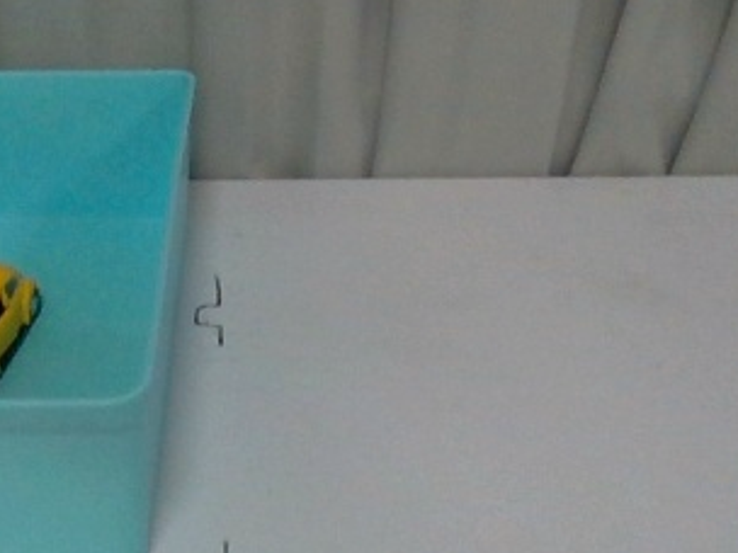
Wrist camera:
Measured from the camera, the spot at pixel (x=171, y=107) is 565 millimeters away.
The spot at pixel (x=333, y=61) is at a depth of 602 millimeters.
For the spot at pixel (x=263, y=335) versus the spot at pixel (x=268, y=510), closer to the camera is the spot at pixel (x=268, y=510).
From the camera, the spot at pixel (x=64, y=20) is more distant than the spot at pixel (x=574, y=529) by 126 millimeters.
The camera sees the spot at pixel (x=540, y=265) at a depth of 634 millimeters.
